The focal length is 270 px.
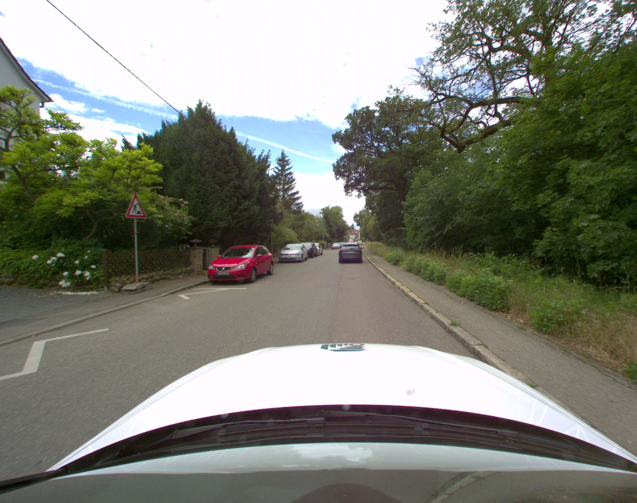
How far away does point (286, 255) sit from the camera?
20.4 m

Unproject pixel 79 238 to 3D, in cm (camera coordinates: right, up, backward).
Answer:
(-795, 46, -966)

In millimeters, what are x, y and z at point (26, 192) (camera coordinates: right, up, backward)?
(-10115, 2042, -10146)

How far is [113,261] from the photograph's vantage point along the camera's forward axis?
30.6 feet

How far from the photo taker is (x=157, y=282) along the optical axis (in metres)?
10.1

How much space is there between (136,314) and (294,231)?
29.9 m

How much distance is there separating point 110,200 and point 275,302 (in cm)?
728

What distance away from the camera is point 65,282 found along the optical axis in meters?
8.10

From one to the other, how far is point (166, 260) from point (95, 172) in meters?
3.88

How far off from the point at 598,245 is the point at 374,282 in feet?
20.0

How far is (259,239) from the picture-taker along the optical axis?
20.4 metres

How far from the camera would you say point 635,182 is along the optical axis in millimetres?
4372

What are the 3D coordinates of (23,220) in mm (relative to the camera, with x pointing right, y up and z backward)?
(-10252, 1082, -10209)

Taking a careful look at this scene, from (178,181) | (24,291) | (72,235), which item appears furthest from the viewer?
(178,181)

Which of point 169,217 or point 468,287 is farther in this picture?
point 169,217

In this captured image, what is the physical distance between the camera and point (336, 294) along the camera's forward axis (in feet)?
25.5

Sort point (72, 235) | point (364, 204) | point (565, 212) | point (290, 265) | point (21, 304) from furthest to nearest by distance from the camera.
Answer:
point (364, 204), point (290, 265), point (72, 235), point (21, 304), point (565, 212)

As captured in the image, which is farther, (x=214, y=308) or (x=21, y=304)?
(x=21, y=304)

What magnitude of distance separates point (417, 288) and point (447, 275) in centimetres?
99

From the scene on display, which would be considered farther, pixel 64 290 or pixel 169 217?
pixel 169 217

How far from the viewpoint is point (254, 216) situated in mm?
15367

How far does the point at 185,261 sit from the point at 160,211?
105 inches

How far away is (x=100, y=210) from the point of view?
9412 millimetres
